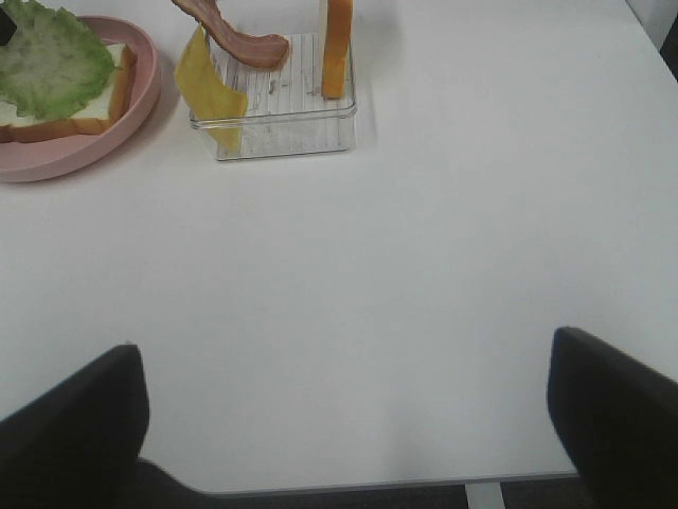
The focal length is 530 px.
Q1. In the wrist-mounted camera's picture, how far above or below the tool's aim does the cheese slice located at <342, 18> appear?
A1. Up by 8.2 centimeters

Q2. For the next grasp on the pink plate located at <43, 159>, shift left or shift right?
A2. Left

Q3. What's the camera's distance to the cheese slice located at <342, 18>?
A3. 41.8 centimeters

Q4. Would the pink plate located at <43, 159> remain out ahead of the end effector after it moves 17 centimeters forward? Yes or no?
A4. Yes

